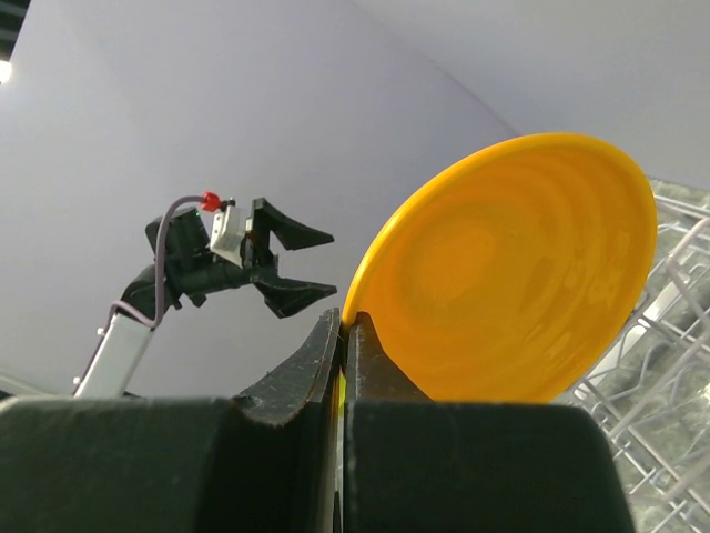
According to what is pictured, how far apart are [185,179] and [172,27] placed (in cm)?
26.5

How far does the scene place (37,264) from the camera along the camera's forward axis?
0.871 m

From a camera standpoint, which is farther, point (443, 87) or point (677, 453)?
point (443, 87)

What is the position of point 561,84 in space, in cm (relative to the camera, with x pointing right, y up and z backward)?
(22.7, 20.5, -49.5)

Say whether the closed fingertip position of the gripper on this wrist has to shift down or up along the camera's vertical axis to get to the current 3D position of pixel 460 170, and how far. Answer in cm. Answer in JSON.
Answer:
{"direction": "up", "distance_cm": 4.7}

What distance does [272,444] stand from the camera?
0.046 metres

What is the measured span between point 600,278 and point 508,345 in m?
0.047

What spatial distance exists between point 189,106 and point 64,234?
14.23 inches

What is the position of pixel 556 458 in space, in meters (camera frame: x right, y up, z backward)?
(0.014, -0.014, -0.031)

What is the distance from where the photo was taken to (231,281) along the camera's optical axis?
1.903 ft

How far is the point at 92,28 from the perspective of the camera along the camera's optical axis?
742mm

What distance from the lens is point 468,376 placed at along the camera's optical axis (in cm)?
18.7

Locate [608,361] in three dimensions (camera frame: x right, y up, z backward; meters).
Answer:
(0.258, -0.102, -0.456)

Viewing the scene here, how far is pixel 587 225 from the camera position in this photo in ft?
0.562

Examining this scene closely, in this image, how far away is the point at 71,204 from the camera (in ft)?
2.749

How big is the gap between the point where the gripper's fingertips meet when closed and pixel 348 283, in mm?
807

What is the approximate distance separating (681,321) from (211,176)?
0.774 m

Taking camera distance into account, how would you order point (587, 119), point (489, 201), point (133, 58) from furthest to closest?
1. point (133, 58)
2. point (587, 119)
3. point (489, 201)

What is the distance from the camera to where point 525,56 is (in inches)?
19.37

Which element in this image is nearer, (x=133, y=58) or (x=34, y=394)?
(x=133, y=58)

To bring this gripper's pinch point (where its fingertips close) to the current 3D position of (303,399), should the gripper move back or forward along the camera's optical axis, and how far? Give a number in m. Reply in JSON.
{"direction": "back", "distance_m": 0.074}

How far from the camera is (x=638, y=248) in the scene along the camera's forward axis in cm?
16.8

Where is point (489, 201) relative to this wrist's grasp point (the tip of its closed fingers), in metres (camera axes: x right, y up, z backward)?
(0.054, 0.042, -0.018)

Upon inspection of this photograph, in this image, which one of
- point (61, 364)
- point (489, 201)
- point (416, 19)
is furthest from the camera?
point (61, 364)

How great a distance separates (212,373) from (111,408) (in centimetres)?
104.9

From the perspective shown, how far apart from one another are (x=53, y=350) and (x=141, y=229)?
35.1 centimetres

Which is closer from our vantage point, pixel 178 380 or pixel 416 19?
pixel 416 19
